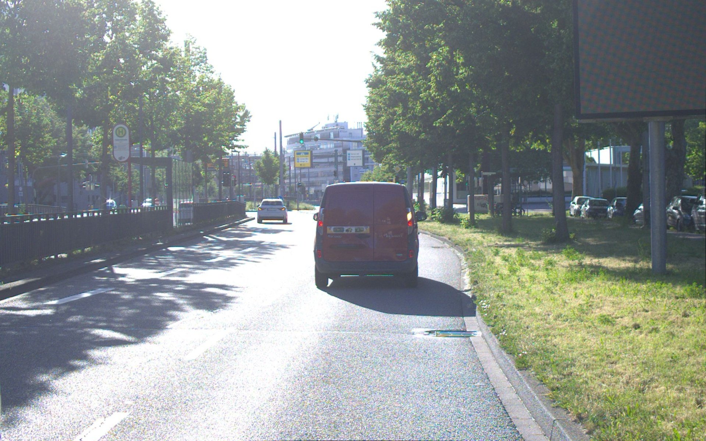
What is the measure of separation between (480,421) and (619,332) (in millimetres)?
3752

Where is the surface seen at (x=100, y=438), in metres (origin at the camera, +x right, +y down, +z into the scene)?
(-1.62, 1.43, 8.18)

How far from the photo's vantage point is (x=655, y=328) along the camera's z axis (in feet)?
40.7

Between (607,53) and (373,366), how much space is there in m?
8.86

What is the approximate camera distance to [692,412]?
26.9 ft

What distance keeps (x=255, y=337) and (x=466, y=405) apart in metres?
4.74

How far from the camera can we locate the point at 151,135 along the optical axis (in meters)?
43.6

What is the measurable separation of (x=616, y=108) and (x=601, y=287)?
295 centimetres

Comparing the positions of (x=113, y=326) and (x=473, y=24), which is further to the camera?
(x=473, y=24)

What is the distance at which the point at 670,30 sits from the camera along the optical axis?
61.7 feet

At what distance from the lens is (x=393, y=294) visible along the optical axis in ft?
66.4

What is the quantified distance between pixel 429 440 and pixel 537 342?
397 centimetres

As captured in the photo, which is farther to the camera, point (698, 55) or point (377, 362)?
point (698, 55)

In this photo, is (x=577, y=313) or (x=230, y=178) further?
(x=230, y=178)

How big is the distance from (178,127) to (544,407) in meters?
37.0

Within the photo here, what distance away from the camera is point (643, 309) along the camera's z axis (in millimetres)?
14798

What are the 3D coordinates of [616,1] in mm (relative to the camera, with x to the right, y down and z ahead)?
(3992, -3201, 18933)

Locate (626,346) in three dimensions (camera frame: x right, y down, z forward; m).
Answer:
(2.50, 1.18, 11.46)

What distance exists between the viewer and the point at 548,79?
3531 cm

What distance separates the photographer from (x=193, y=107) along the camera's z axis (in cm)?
4370

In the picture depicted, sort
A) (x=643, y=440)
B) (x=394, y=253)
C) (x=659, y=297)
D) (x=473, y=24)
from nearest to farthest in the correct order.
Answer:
(x=643, y=440) → (x=659, y=297) → (x=394, y=253) → (x=473, y=24)

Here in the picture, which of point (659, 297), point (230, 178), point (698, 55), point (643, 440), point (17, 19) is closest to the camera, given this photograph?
point (643, 440)

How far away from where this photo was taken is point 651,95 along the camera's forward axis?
62.0 ft
